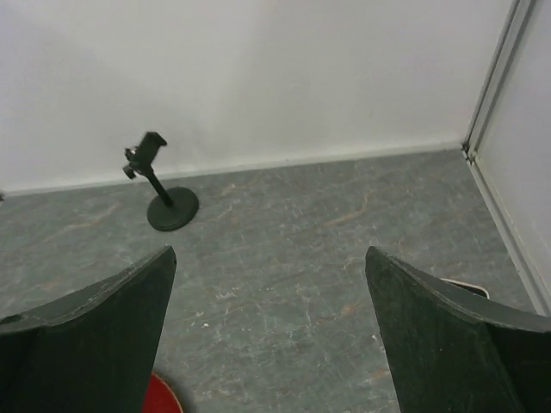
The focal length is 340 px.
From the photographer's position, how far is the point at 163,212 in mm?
708

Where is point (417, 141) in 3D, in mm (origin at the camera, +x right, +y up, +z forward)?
(317, 144, 737)

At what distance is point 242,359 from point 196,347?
0.260ft

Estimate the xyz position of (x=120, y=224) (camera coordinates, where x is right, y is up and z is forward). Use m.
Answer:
(-0.336, -0.037, 0.731)

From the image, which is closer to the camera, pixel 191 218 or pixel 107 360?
pixel 107 360

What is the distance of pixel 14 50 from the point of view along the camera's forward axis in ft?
1.970

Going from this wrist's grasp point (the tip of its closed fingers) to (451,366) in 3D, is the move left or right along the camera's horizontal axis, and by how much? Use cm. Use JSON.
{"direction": "right", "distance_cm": 4.4}

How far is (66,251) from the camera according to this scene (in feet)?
2.333

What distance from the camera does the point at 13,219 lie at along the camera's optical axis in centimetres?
80.4

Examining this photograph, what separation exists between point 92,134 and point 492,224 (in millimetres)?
823

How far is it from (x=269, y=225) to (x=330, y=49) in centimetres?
33.8

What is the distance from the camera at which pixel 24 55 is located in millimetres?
607

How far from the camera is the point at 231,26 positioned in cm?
55.9

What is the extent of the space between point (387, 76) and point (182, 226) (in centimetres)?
49.6

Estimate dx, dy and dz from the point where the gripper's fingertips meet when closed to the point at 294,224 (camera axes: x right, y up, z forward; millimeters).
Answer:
(42, -12, 502)

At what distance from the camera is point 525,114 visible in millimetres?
540

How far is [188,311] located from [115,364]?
20.07 inches

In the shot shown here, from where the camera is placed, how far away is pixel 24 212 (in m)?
0.813

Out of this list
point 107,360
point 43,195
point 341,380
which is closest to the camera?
point 107,360

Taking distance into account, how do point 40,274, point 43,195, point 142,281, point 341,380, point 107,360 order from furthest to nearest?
point 43,195
point 40,274
point 341,380
point 142,281
point 107,360

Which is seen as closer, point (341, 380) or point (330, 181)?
point (341, 380)

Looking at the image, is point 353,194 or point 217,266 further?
point 353,194

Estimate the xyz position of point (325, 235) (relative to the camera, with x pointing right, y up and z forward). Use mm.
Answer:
(94, -52, 623)

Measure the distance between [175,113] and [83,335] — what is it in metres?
0.677

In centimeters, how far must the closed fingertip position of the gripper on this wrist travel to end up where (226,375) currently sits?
42.7

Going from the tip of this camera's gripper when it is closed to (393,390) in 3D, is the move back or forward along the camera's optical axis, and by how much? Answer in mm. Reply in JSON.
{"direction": "forward", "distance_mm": 302}

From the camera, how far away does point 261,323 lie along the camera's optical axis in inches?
21.27
